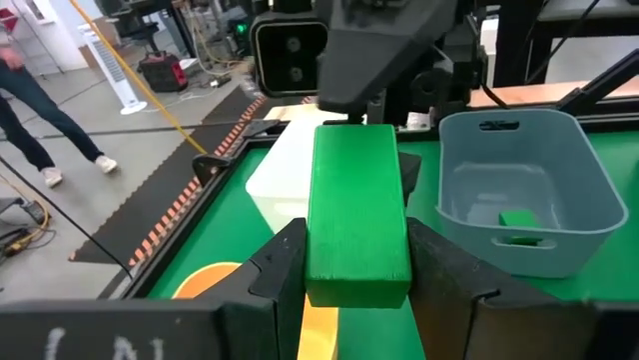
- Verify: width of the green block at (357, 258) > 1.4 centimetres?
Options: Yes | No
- Yes
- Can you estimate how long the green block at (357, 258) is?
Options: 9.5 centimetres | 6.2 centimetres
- 6.2 centimetres
